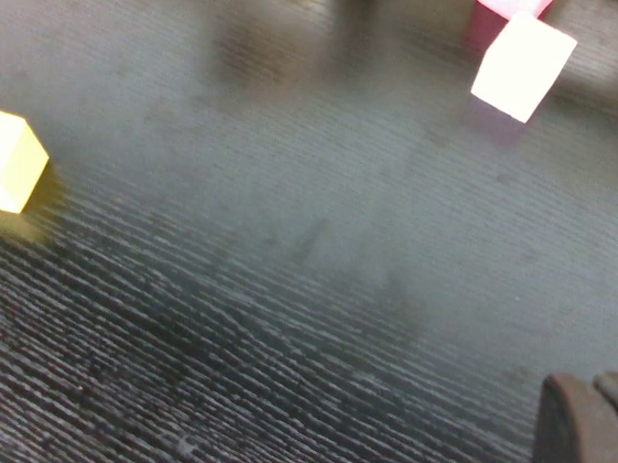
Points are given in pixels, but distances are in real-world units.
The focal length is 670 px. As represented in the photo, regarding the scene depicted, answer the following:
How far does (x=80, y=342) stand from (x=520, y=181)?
0.242 metres

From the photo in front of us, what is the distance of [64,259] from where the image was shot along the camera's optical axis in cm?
33.3

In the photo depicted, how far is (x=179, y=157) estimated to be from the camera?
14.22 inches

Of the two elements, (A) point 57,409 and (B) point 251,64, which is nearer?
(A) point 57,409

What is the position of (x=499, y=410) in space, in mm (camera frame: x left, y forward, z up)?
(-90, 314, -84)

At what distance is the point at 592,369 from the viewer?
1.065 ft

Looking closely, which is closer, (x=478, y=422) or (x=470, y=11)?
(x=478, y=422)

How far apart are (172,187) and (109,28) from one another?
0.112m

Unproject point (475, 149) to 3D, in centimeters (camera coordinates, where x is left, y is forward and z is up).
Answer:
(-9.3, 37.4, 4.6)

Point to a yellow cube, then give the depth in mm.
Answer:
[3, 158], 324 mm

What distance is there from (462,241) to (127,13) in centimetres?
23.5

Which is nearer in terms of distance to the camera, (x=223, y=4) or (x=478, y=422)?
(x=478, y=422)

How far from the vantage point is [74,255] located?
1.097 ft

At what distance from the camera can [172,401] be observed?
1.007 feet

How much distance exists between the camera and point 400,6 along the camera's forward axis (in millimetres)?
415

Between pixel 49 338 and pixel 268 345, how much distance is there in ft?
0.334

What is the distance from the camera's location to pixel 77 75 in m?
0.379

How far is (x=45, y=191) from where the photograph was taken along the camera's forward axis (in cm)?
34.8
